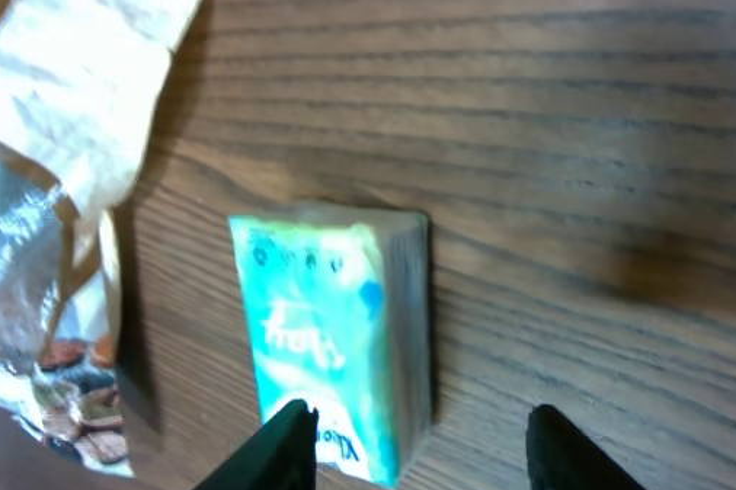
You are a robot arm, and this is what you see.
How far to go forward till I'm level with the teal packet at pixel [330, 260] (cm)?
3.1 cm
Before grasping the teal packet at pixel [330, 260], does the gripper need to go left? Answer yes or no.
yes
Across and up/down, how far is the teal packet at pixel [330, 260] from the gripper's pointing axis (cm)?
2.5 cm left; 2.2 cm up
